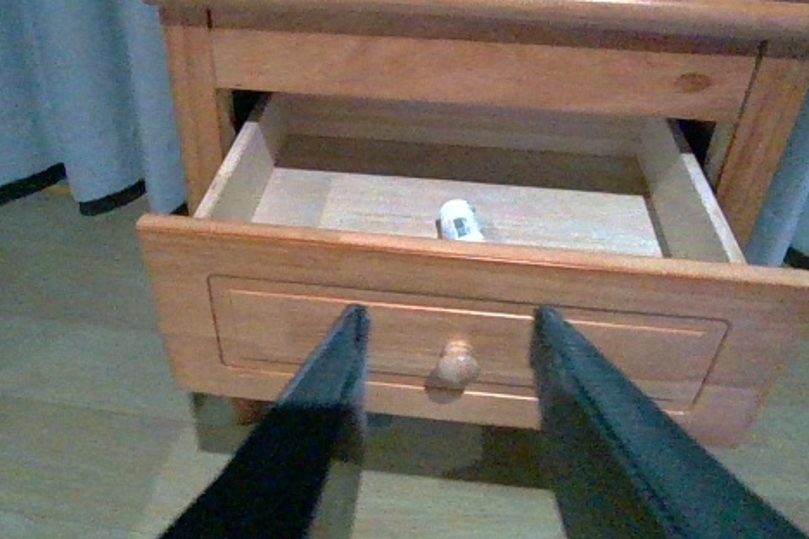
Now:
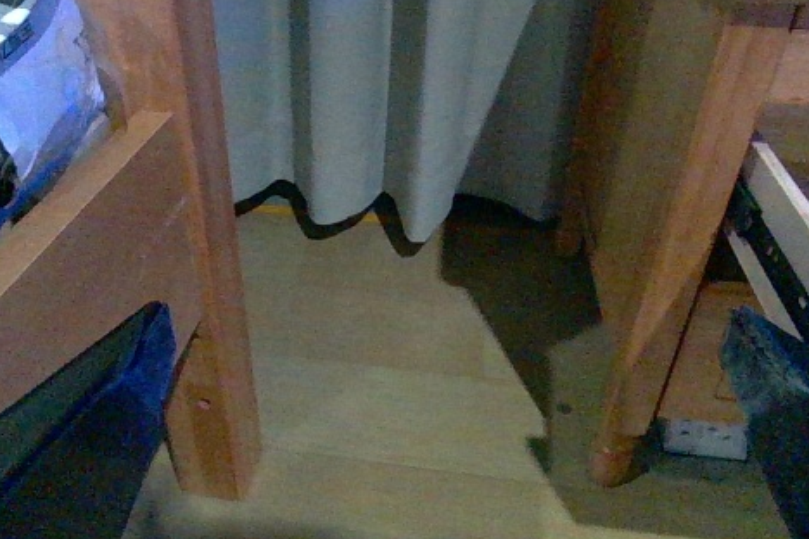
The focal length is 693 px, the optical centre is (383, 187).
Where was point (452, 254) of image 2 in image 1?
hidden
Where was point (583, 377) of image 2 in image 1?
hidden
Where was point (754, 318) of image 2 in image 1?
on the gripper
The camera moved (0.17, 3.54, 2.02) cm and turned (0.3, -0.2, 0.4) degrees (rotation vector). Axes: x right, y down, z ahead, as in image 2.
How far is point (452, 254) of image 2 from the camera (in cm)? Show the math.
Same point in image 1: hidden, so can't triangulate
Estimated depth ≈ 94.2 cm
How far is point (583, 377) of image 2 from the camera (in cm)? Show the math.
Same point in image 1: hidden, so can't triangulate
Estimated depth ≈ 75.8 cm
